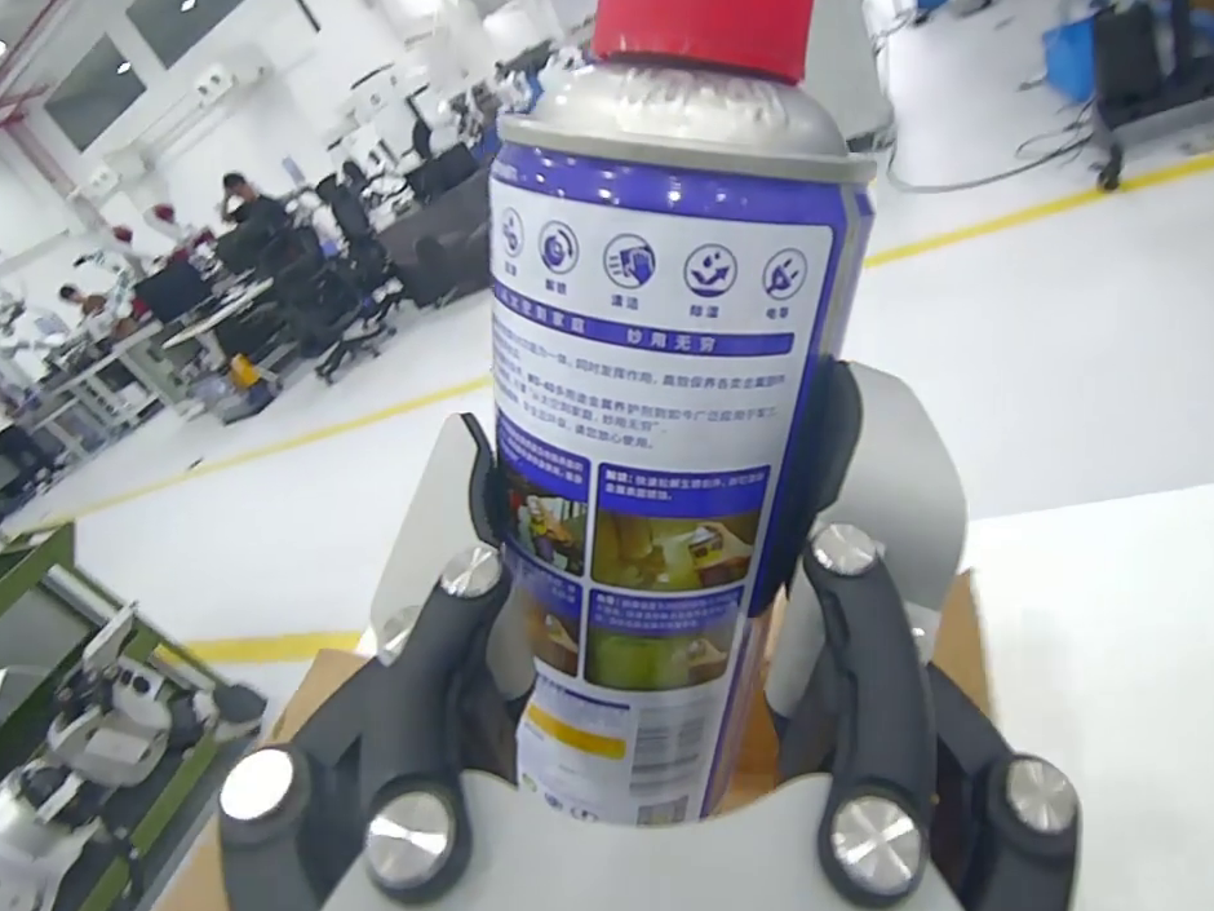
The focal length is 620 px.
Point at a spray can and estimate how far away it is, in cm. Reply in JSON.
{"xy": [682, 212], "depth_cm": 7.7}
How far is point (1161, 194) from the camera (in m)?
1.84
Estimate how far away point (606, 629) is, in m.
0.10
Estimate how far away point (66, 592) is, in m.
1.39
